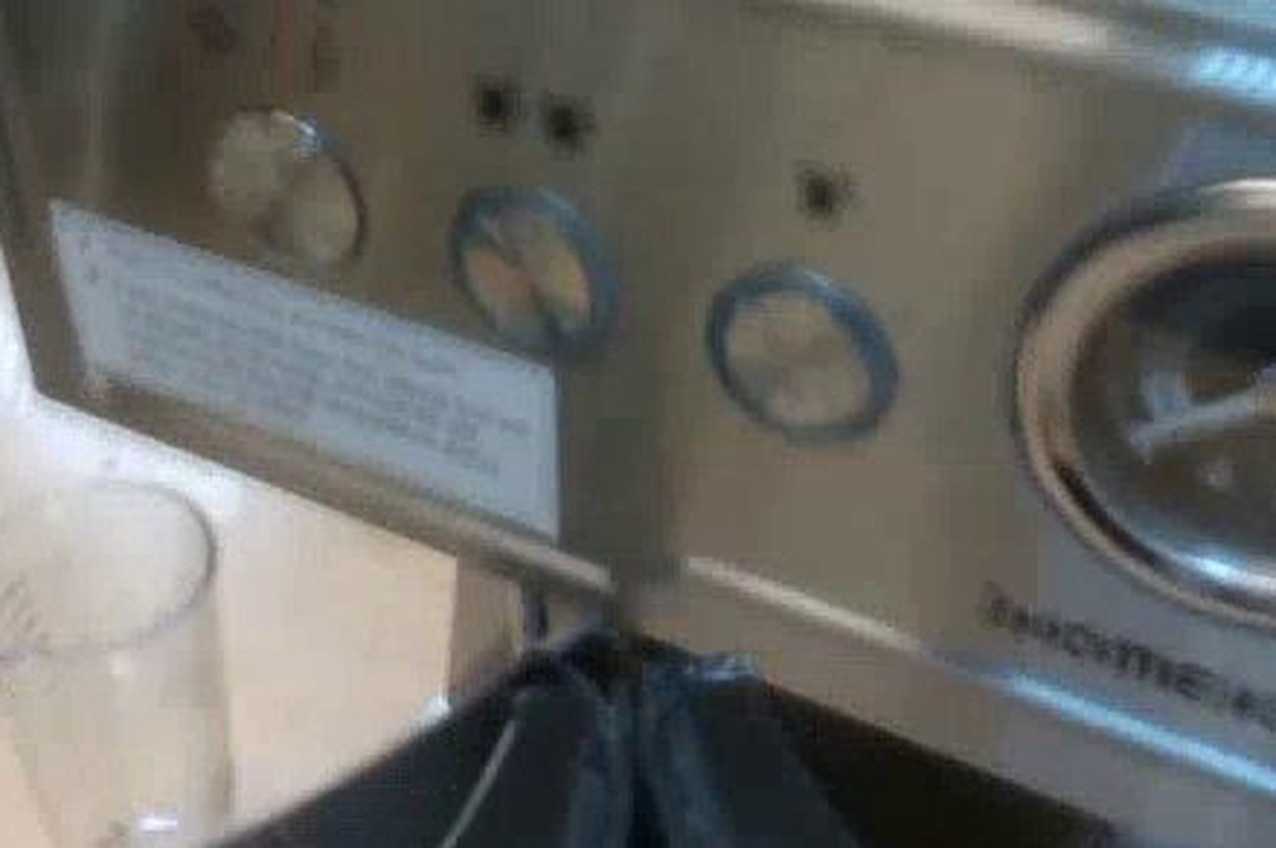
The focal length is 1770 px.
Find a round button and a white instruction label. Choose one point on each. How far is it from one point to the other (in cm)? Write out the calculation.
Round button: at (283, 184), depth ≈ 19.4 cm
White instruction label: at (373, 387), depth ≈ 20.7 cm
Gap across the image ≈ 2.3 cm
Depth gap = 20.7 − 19.4 = 1.3 cm
Distance = √(gap across the image² + depth gap²) = √(2.3² + 1.3²) = 2.6 cm
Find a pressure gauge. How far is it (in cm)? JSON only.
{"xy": [1271, 373], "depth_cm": 15.7}
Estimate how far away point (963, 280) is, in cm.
16.2
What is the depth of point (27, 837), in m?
0.458
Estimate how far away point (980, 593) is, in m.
0.182
